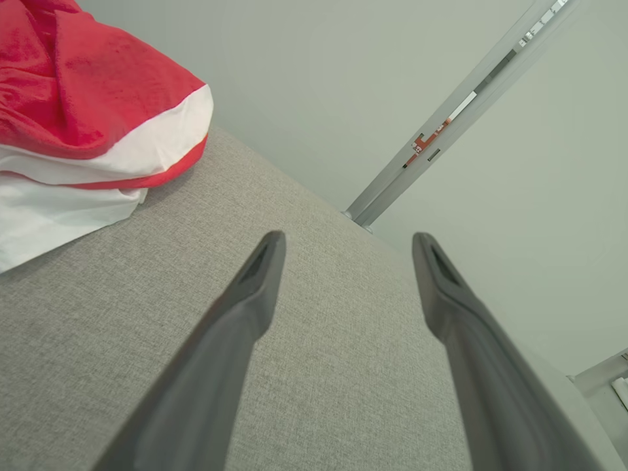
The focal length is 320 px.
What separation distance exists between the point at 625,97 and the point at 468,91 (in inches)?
12.82

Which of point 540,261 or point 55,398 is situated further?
point 540,261

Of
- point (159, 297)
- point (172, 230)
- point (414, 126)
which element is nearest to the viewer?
point (159, 297)

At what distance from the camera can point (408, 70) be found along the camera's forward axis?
0.61 m

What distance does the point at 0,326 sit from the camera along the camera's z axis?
0.538ft

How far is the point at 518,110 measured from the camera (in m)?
0.62

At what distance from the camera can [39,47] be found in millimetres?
186

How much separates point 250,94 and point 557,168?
704 mm

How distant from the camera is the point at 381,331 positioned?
0.33 meters

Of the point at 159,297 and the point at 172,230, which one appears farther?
the point at 172,230

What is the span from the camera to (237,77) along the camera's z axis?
0.66m

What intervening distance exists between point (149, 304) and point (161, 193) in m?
0.11

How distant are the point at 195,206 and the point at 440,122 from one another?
0.57 meters

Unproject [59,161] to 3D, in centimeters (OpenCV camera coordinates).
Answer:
(-13.5, -4.0, 17.4)

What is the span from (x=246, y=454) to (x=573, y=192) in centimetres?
86.0

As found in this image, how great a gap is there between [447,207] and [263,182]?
1.750 ft

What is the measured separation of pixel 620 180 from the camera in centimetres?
66.9

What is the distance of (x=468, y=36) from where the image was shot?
0.57 m

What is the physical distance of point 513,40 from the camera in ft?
1.84

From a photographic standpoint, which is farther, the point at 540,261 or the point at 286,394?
the point at 540,261

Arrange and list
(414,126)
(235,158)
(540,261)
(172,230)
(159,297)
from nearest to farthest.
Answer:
(159,297), (172,230), (235,158), (414,126), (540,261)

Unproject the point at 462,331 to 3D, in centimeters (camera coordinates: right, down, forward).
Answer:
(3.5, 2.3, 7.3)

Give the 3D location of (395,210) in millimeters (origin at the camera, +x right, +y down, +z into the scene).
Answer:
(204, -62, 786)
